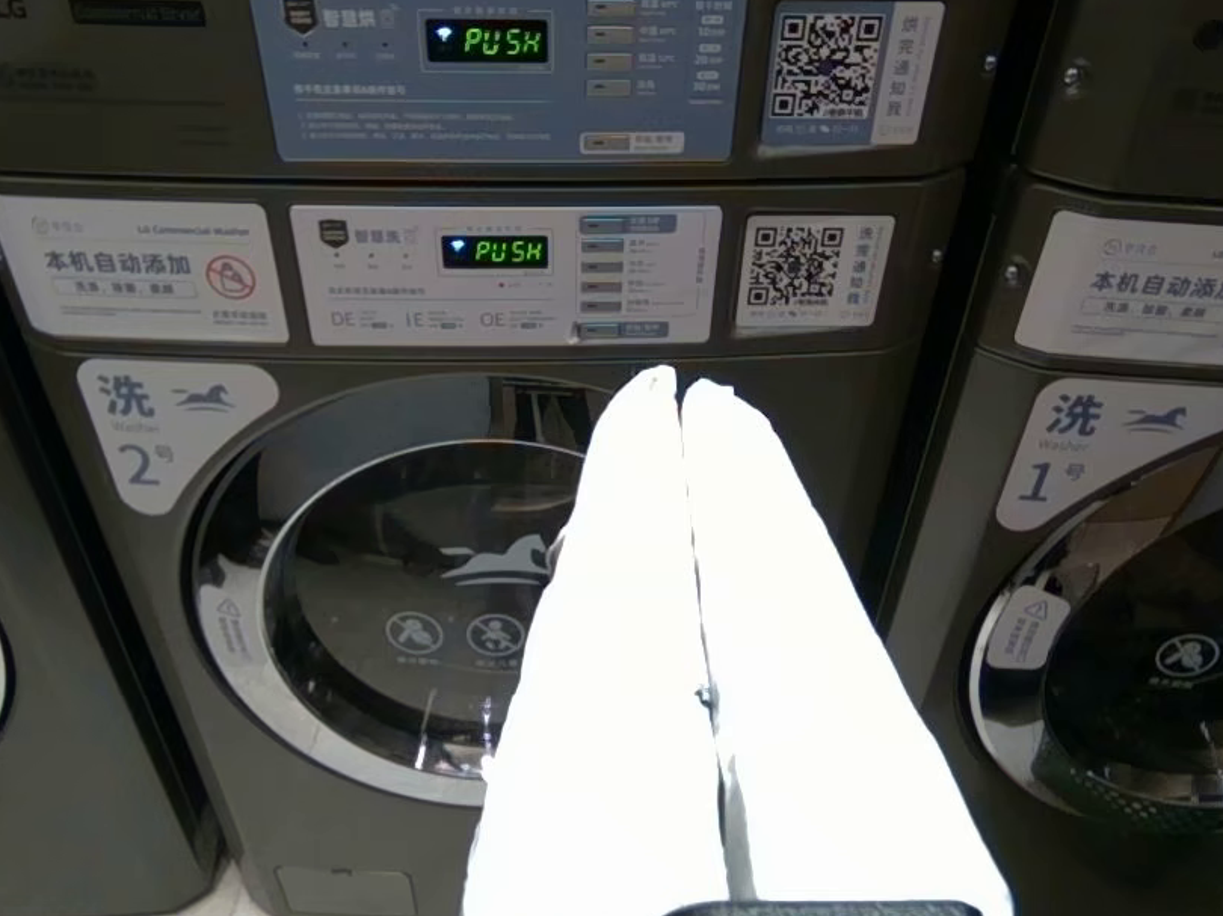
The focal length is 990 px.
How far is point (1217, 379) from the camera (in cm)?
70.3
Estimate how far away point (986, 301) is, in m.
0.713
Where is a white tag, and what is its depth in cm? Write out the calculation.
Position in the image: (195, 295)
Endpoints: (6, 263), (275, 275)
Apparent size = √((275 − 6)² + (275 − 263)²) = 269 px
Actual size ≈ 18.1 cm
Distance from the camera = focal length × actual size / apparent size = 990 × 18.1 / 269 = 66.6 cm
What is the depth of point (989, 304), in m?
0.711
